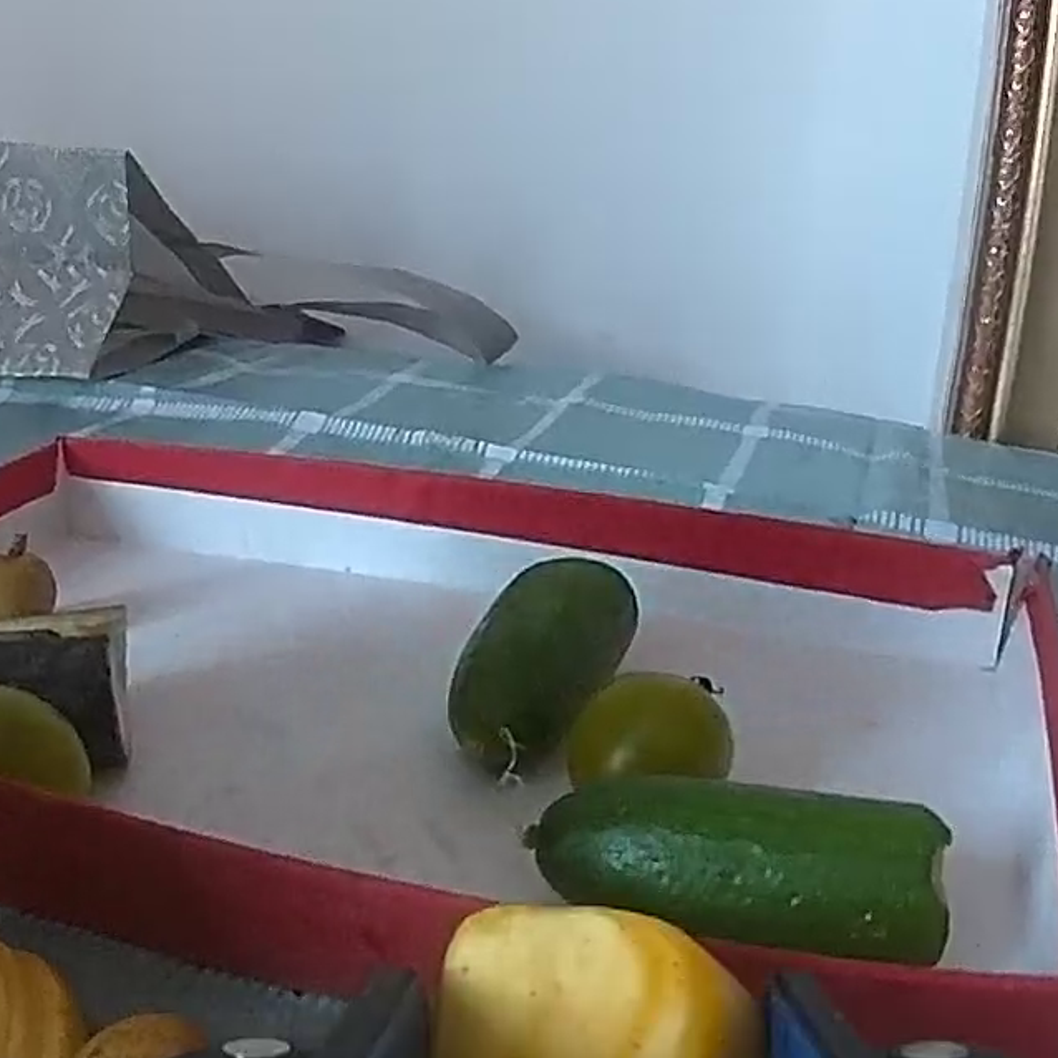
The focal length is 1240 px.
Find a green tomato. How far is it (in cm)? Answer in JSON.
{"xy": [645, 725], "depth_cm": 25.6}
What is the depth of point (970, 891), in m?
0.25
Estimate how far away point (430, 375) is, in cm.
61.7
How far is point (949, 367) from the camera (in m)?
0.69
